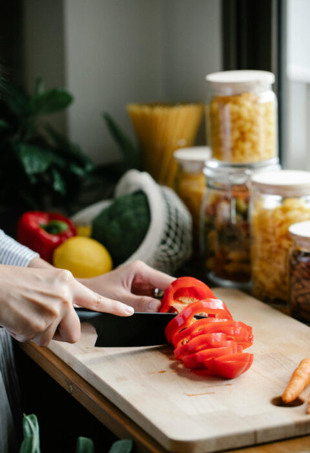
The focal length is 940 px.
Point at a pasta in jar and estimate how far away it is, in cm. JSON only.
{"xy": [243, 117], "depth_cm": 126.6}
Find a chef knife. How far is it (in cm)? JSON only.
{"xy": [127, 328], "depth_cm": 108.2}
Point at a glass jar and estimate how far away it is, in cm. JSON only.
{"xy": [228, 221], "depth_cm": 131.9}
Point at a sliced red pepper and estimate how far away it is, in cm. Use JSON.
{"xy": [215, 327], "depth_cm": 104.2}
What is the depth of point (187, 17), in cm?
167.8
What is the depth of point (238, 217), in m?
1.313
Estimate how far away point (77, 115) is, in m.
1.749
